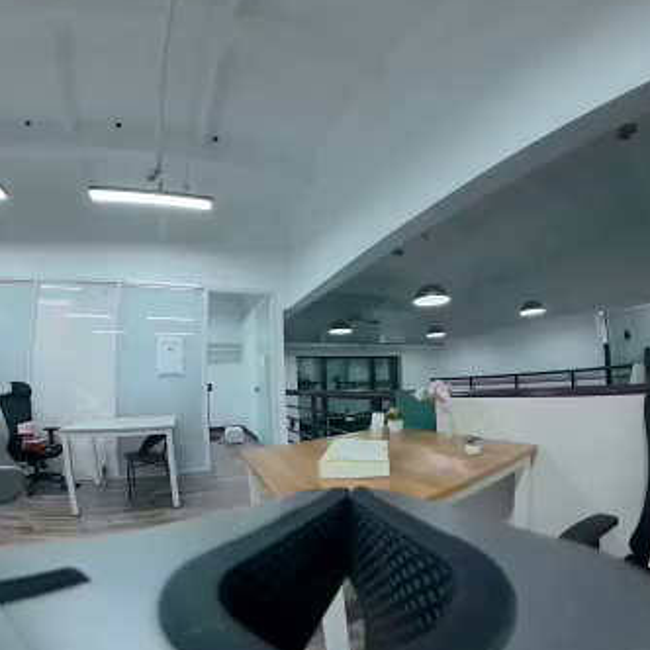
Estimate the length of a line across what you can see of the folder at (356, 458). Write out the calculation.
Actual size ≈ 23.3 cm
Opposite edges: (322, 458), (388, 458)
Apparent size = 388 - 322 = 66 px
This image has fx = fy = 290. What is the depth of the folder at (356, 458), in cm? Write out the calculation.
Depth = focal length * actual size / apparent size = 290 * 23.3 / 66 = 102.4 cm
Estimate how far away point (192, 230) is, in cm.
352.0
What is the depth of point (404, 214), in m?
1.950
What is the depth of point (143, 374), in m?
3.129
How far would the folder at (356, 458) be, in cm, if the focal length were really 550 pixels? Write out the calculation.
Depth = focal length * actual size / apparent size = 550 * 23.3 / 66 = 194.2 cm
